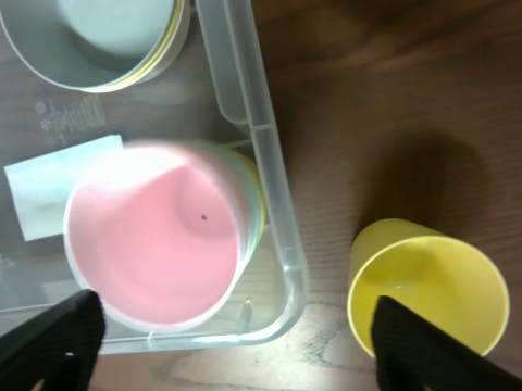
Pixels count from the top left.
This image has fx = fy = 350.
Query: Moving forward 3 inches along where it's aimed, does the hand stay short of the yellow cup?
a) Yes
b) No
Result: a)
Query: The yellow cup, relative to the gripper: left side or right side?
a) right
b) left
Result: a)
